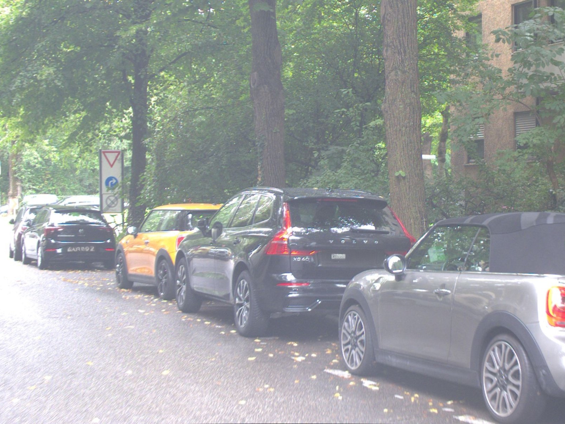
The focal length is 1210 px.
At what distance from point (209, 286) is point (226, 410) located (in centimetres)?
656

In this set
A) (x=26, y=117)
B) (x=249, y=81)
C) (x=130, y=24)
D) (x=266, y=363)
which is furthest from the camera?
(x=26, y=117)

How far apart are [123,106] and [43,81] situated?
282 centimetres

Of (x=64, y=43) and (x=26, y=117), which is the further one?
(x=26, y=117)

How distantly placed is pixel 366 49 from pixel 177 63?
5.74 metres

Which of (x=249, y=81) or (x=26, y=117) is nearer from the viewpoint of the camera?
(x=249, y=81)

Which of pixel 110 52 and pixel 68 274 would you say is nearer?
pixel 68 274

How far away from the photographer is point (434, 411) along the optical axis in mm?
8862

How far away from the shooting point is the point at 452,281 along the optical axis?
900 centimetres

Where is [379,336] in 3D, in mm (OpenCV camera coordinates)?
(813, 1032, 10111)

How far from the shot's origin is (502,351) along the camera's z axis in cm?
834

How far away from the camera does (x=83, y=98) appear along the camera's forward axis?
114 feet

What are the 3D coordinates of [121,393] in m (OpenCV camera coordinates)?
(-1.24, 1.39, 9.33)

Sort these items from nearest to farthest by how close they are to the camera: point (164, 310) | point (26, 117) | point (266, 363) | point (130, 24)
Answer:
point (266, 363) → point (164, 310) → point (130, 24) → point (26, 117)

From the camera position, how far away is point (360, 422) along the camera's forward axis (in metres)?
8.31

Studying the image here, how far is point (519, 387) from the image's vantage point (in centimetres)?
817

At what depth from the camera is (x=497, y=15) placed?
3215cm

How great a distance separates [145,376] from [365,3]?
19921 mm

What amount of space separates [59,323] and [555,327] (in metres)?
7.88

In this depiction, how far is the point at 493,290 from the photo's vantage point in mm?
8448

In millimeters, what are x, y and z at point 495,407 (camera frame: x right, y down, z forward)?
(1467, 1334, 8328)

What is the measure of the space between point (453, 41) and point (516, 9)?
15.6ft

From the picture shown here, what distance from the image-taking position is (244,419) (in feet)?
27.7
